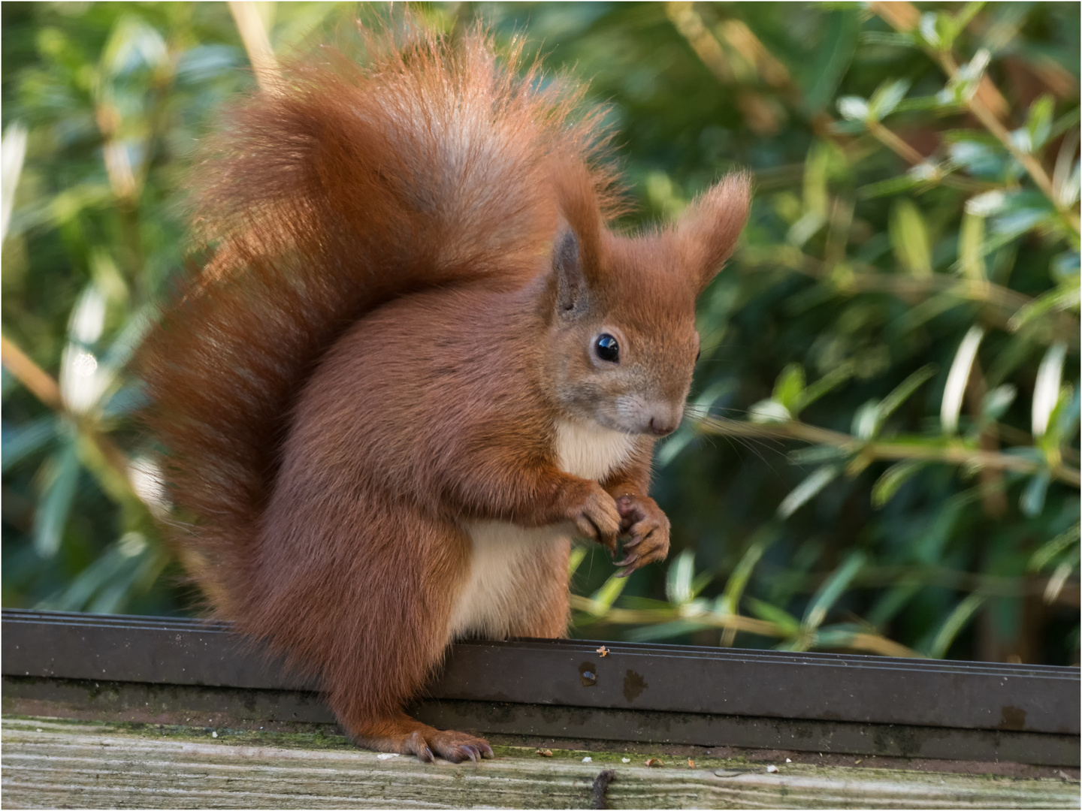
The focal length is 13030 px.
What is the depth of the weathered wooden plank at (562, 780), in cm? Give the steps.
Edge pixels: (0, 773), (1077, 780)
Physical size ≈ 30.4 cm
Size in the image = sqrt((1077 - 0)^2 + (780 - 773)^2) = 1077 px
Distance from the camera = focal length * physical size / size in the image = 13030 * 30.4 / 1077 = 367.8 cm
